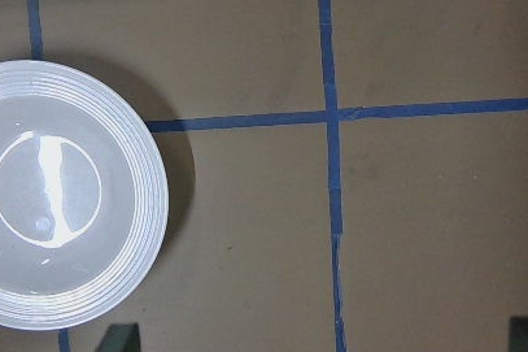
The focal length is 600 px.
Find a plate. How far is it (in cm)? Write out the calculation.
Pixel: (33, 179)
Edge pixels: (33, 61), (33, 329)
Size in pixels = 329 - 61 = 268 px
Real size ~ 22.5 cm
Depth = focal length * real size / size in pixels = 600 * 22.5 / 268 = 50.4 cm
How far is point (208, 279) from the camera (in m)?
0.530
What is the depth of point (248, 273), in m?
0.528
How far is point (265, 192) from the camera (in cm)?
51.9
